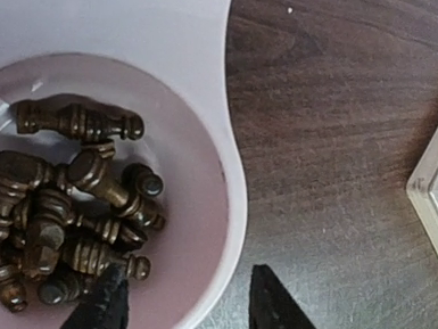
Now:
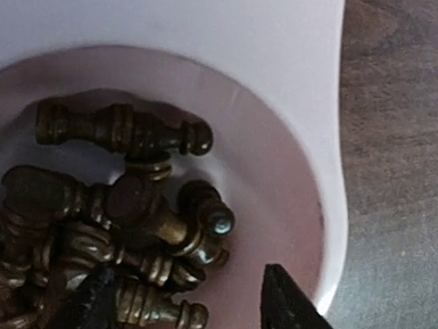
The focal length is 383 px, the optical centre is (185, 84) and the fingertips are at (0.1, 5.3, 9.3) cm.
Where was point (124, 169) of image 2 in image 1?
[80, 149]
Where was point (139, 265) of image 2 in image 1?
[94, 227]
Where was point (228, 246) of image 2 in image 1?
[162, 212]
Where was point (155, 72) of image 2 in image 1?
[99, 74]
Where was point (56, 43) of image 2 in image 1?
[34, 52]
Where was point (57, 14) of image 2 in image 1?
[35, 34]
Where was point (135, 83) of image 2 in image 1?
[87, 85]
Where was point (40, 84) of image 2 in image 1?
[21, 86]
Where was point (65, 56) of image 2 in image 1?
[39, 62]
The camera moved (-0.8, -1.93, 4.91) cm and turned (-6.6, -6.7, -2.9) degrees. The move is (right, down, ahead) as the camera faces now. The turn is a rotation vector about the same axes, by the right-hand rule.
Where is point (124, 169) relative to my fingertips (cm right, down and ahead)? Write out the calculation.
Match in image 1: (80, 149)
Lens distortion: small
Without the rotation = (80, 149) rotated by (6.6, 6.7, 2.9) degrees = (126, 99)
Disparity in y = 99 - 169 = -70 px
Pixels from centre = 99 - 84 = 15 px
Depth = (focal length * move down - pixels from centre * move ahead) / disparity = (383 * (-1.93) - 15 * 4.91) / (-70) = (-739.19 - 73.65) / (-70) = -812.84 / (-70) = 11.6 cm
Right of the camera = (x - centre x) * depth / focal length = (124 - 185) * 11.6 / 383 = -1.8 cm
Down from the camera = (y - centre y) * depth / focal length = (169 - 84) * 11.6 / 383 = 2.6 cm
From the fingertips = (right, down, depth) - fingertips = (-1.8, 2.6, 11.6) - (0.1, 5.3, 9.3) = (-1.9, -2.7, 2.3) cm
Between the fingers? no
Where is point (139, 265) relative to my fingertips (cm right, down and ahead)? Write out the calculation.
Match in image 1: (94, 227)
Lens distortion: noticeable, but triangulation still works here
Without the rotation = (94, 227) rotated by (6.6, 6.7, 2.9) degrees = (137, 173)
Disparity in y = 173 - 265 = -92 px
Pixels from centre = 173 - 84 = 89 px
Depth = (focal length * move down - pixels from centre * move ahead) / disparity = (383 * (-1.93) - 89 * 4.91) / (-92) = (-739.19 - 436.99) / (-92) = -1176.18 / (-92) = 12.8 cm
Right of the camera ≈ -1.7 cm
Down from the camera ≈ 6.6 cm
From the fingertips = (right, down, depth) - fingertips = (-1.7, 6.6, 12.8) - (0.1, 5.3, 9.3) = (-1.8, 1.3, 3.5) cm
Between the fingers? no
